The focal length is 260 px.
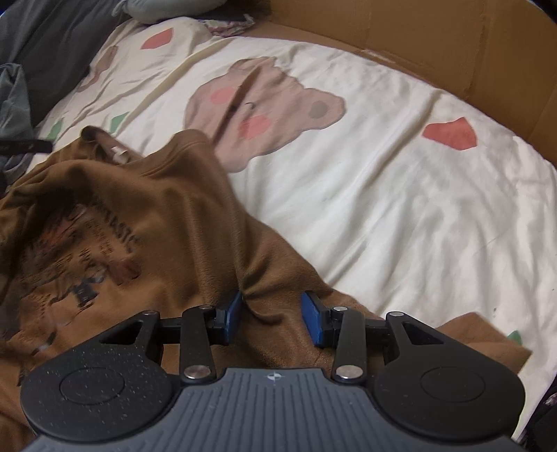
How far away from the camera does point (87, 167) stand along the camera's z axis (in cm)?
19.8

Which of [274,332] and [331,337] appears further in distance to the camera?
[274,332]

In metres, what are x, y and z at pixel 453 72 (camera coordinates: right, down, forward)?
(0.278, -0.250, 0.267)

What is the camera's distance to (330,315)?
9.8cm

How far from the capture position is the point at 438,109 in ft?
0.827

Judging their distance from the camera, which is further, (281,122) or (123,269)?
(281,122)

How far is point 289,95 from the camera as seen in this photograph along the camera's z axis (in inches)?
11.11

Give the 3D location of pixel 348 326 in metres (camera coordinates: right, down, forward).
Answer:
(0.025, 0.031, 0.080)

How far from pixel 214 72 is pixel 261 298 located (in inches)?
13.88

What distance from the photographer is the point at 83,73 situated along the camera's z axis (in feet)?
1.497

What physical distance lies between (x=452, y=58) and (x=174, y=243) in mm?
445

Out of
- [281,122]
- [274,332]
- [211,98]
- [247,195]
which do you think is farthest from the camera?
[211,98]

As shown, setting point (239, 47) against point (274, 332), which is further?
point (239, 47)

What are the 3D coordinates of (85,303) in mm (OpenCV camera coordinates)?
(-159, 59, 168)

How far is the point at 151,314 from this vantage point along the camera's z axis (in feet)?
0.271

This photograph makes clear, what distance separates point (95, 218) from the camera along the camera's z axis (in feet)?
0.694

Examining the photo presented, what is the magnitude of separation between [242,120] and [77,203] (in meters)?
0.208

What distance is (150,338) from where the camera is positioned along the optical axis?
68 mm

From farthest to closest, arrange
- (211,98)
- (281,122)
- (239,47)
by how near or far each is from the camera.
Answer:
1. (239,47)
2. (211,98)
3. (281,122)

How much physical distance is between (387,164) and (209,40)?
0.464 meters

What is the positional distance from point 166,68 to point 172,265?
390mm

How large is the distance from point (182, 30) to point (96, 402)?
2.009 feet

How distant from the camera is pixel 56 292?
179mm
